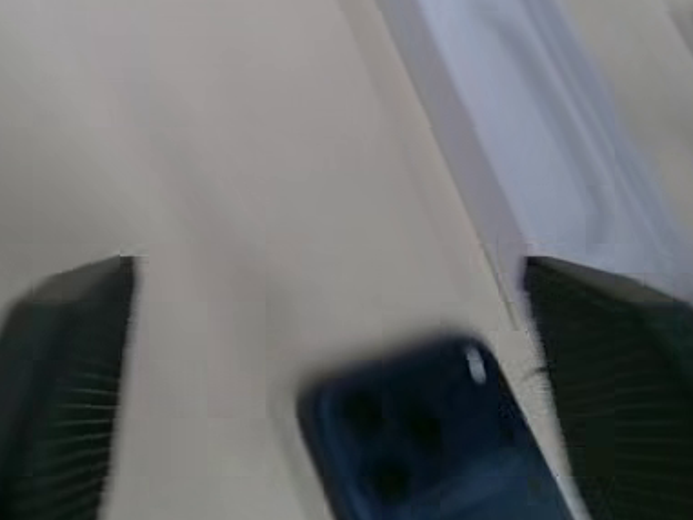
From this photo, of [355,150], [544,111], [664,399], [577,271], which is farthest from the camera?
[544,111]

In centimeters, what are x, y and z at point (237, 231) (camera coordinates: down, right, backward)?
(-0.8, -3.2, -20.8)

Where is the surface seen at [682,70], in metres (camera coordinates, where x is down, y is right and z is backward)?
(-0.104, 0.182, -0.404)

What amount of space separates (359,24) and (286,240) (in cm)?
10.5

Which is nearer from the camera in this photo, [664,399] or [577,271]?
[664,399]

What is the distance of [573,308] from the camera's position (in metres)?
0.093

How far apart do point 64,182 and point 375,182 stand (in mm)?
107

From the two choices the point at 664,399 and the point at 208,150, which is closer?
the point at 664,399

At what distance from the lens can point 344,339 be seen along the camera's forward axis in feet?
0.709

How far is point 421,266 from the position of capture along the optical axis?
0.245m

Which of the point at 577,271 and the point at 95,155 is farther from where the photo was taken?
the point at 95,155

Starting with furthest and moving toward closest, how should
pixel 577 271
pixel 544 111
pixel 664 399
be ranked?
1. pixel 544 111
2. pixel 577 271
3. pixel 664 399

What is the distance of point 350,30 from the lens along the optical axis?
0.271 m

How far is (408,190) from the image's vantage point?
255mm

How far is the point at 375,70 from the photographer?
270mm

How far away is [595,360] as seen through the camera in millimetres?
87

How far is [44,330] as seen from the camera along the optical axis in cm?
7.2

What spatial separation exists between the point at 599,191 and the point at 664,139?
73 millimetres

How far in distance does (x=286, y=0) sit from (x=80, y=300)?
0.207 meters

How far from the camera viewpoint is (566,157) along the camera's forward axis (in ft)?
1.016

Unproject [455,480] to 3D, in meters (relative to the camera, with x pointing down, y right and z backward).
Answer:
(0.063, 0.031, -0.214)

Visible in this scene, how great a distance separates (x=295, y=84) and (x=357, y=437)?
0.120 m

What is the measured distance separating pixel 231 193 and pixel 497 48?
0.159 meters
